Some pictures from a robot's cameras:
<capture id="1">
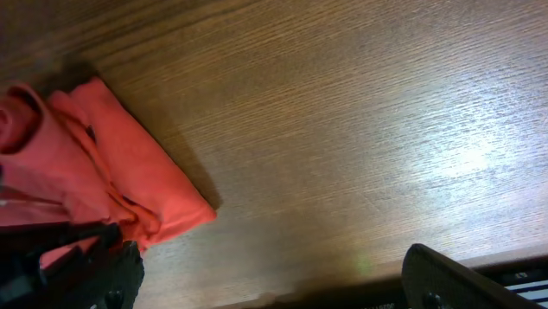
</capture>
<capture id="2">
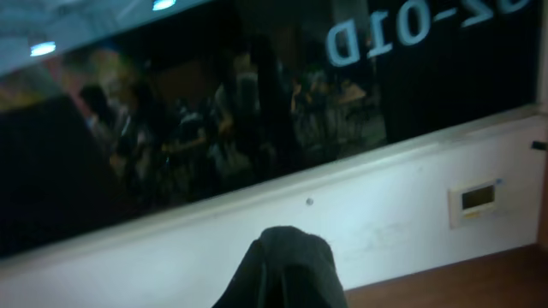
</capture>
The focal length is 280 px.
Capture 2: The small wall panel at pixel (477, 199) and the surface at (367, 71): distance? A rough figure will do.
Approx. 44 cm.
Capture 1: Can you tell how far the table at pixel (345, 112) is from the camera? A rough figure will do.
Approx. 23 cm.
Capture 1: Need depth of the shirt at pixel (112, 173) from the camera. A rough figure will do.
Approx. 24 cm.
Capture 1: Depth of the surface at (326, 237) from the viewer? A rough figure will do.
Approx. 29 cm.
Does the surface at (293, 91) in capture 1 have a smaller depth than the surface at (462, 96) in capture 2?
Yes.
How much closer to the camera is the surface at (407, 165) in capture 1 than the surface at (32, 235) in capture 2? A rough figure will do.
51 cm.
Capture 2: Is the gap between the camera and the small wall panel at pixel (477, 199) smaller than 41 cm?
No.
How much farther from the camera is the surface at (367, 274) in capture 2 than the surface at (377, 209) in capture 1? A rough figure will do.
52 cm.
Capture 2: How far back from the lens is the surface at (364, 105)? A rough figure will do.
Approx. 65 cm.
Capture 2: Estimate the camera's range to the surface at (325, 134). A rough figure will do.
Approx. 68 cm.
